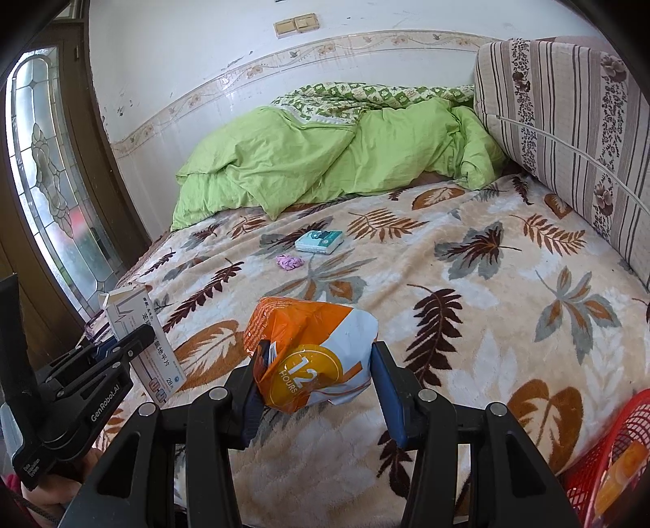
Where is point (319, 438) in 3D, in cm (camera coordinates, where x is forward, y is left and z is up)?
(17.7, 0.1, -13.1)

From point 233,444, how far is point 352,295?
10.74 inches

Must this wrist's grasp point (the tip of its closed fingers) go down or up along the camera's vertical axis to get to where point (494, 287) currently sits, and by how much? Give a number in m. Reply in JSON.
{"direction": "up", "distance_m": 0.027}

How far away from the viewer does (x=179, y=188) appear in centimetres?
103.0

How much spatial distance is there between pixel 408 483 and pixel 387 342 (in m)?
0.14

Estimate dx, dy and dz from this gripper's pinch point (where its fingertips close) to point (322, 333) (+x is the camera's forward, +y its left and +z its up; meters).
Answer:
(-0.028, 0.000, 0.015)

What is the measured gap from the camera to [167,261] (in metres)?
0.62

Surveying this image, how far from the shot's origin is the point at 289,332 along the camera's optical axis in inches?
3.86

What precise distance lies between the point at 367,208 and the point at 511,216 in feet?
1.05

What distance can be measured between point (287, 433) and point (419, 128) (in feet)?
2.35

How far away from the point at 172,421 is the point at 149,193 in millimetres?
1404

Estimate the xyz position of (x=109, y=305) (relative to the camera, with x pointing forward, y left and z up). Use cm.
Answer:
(14.5, 16.9, -2.0)

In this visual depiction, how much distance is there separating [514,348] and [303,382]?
217mm

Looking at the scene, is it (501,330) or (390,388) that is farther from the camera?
(501,330)

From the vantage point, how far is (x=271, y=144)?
2.006 ft

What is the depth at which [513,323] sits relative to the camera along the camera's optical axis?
0.669ft

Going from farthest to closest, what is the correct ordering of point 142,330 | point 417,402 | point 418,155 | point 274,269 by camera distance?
point 418,155, point 274,269, point 142,330, point 417,402

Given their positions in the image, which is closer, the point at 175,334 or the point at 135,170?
the point at 175,334

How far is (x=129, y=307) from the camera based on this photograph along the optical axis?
0.17 metres

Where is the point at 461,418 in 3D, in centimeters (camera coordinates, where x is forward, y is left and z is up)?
(6.2, -4.6, -4.5)

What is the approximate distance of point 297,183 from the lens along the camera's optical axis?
0.62 meters

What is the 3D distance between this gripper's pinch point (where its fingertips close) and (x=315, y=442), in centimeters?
10.8

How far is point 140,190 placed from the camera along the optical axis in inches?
39.58

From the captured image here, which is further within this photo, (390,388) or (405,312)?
(405,312)

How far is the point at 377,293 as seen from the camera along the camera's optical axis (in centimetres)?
30.5

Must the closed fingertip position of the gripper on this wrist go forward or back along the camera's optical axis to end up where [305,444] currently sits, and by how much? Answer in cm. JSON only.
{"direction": "forward", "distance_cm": 4.6}

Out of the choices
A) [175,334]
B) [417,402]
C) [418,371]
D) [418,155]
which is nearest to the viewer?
[417,402]
